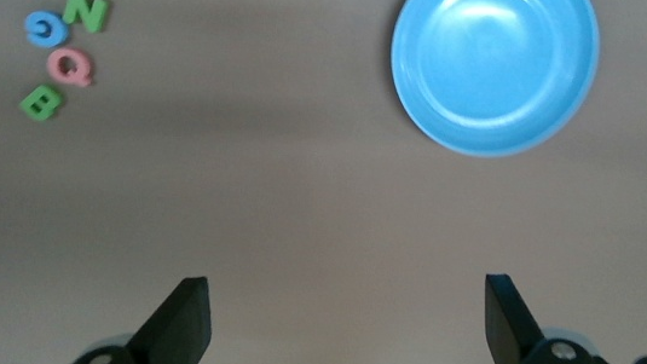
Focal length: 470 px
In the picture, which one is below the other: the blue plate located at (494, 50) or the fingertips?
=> The fingertips.
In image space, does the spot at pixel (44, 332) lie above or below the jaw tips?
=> Below.
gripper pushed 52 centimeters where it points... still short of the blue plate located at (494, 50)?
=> No.
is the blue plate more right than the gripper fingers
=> Yes.
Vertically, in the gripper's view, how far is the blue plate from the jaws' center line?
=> 8.6 centimeters up.
